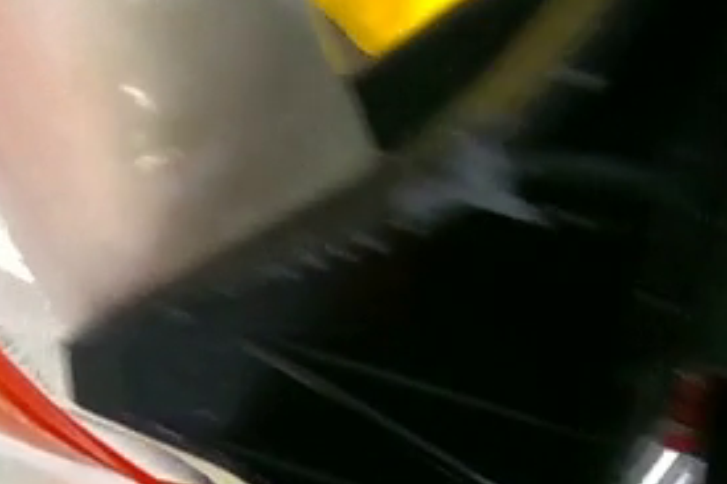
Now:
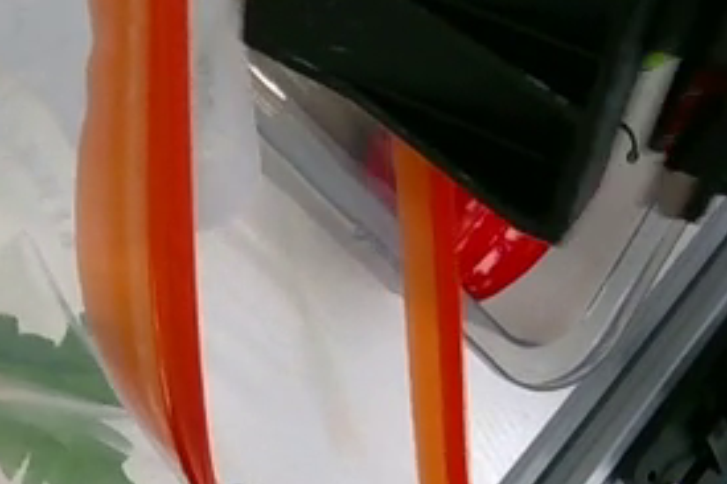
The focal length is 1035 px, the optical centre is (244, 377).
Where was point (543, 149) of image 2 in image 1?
moved
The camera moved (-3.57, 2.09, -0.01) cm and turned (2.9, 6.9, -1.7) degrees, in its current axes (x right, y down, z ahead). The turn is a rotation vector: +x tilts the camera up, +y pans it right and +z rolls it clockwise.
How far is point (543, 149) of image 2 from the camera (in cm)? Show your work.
Match in image 1: it moved, so can't triangulate
Estimated depth ≈ 17.2 cm
